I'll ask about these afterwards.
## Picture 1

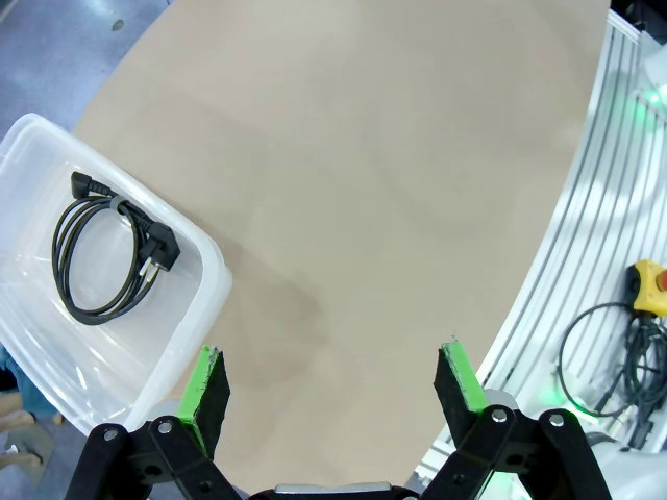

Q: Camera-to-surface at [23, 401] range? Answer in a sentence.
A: The depth is 1055 mm.
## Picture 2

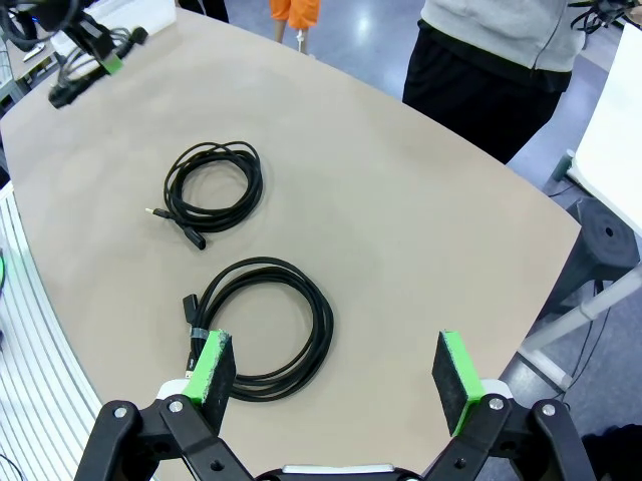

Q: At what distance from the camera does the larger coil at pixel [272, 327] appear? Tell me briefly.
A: Close to 388 mm.
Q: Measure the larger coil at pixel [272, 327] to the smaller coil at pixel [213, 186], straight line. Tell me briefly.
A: About 218 mm, straight-line.
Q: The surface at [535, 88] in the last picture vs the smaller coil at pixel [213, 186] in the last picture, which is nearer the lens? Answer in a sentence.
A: The smaller coil at pixel [213, 186] in the last picture is nearer the lens.
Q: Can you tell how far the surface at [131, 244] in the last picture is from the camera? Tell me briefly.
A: Roughly 448 mm.
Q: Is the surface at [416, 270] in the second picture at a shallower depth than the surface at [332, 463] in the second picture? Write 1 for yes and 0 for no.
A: 0
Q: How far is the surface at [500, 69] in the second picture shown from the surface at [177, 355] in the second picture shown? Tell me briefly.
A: ~683 mm
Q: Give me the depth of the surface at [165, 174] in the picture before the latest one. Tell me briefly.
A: Somewhere near 403 mm.
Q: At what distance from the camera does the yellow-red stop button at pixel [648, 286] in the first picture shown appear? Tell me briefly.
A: About 442 mm from the camera.
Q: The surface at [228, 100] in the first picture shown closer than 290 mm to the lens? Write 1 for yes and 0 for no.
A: 0
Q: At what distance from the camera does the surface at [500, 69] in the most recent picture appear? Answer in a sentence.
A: I'd say 553 mm.
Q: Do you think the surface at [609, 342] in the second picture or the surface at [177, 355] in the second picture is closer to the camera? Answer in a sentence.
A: The surface at [177, 355] in the second picture is closest.
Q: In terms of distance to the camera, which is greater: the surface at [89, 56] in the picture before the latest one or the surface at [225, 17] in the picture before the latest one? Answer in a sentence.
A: The surface at [89, 56] in the picture before the latest one is more distant.
